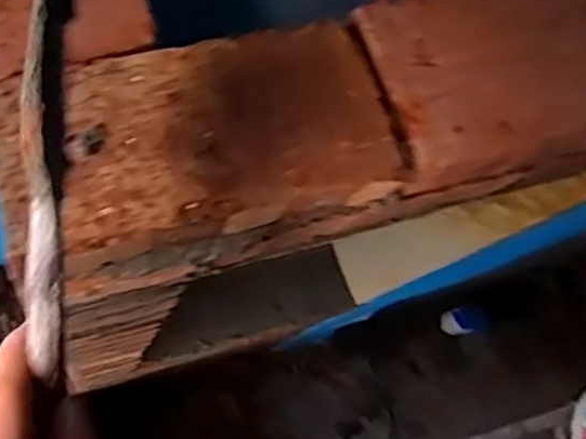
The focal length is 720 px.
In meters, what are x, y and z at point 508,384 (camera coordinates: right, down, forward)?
(0.606, 0.483, 2.406)

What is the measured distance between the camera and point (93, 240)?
0.347m

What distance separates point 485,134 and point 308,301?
1017 millimetres

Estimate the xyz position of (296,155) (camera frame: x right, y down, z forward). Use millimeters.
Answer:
(-1, -35, 391)

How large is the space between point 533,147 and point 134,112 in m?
0.224

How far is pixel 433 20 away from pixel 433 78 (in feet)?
0.126

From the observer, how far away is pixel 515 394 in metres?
2.406

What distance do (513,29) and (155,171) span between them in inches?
8.95

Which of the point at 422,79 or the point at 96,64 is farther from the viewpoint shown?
the point at 422,79

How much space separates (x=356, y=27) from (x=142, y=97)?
13.6cm

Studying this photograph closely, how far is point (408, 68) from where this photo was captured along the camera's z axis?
0.424m

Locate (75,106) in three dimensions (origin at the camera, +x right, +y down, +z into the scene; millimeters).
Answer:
(-114, -59, 360)

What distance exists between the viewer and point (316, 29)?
1.360 feet

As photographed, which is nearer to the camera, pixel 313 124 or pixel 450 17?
pixel 313 124

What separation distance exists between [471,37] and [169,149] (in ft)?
0.622

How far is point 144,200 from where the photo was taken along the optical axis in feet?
1.182

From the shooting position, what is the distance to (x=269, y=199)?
383 millimetres

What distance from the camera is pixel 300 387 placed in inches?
87.76

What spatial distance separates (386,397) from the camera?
2.298 meters

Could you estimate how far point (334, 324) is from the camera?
6.842ft
